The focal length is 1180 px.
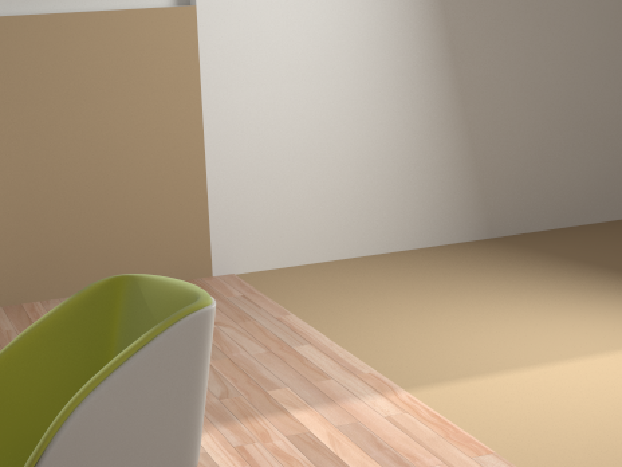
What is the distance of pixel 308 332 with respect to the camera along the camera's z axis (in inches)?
189

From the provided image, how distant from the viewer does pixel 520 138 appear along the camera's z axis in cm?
626

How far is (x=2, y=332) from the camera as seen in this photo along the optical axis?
4992 millimetres

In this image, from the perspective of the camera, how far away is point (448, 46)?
5.99 m

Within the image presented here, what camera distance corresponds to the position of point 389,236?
6.07m

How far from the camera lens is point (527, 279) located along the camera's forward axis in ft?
17.9

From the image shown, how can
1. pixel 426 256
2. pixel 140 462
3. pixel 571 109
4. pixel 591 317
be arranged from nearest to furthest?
pixel 140 462
pixel 591 317
pixel 426 256
pixel 571 109

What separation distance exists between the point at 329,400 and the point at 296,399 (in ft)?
0.37

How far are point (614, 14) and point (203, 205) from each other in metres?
2.49

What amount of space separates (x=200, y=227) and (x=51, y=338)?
3246 mm

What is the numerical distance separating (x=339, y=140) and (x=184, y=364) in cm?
369

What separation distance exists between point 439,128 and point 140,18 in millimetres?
1661

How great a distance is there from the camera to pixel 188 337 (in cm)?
227

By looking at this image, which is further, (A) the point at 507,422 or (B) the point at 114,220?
(B) the point at 114,220

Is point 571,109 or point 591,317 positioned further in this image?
point 571,109

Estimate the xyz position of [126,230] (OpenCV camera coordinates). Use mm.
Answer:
(-865, -17, 5538)

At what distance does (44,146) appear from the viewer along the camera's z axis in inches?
210

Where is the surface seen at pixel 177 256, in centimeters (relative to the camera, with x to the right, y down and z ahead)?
(-64, 11, 566)

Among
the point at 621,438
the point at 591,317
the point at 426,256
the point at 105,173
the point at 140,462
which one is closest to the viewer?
the point at 140,462

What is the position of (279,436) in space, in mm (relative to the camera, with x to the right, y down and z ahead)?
(-99, 635, 3730)

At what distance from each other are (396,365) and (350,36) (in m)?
2.04

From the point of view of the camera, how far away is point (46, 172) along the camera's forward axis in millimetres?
5347
